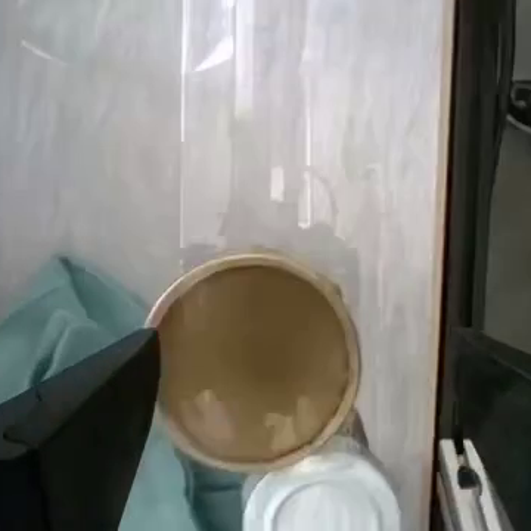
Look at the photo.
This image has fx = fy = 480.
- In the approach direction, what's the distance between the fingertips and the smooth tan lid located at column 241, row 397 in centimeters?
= 1.3
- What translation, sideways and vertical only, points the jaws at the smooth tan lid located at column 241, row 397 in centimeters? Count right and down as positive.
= (-1.7, 2.1)
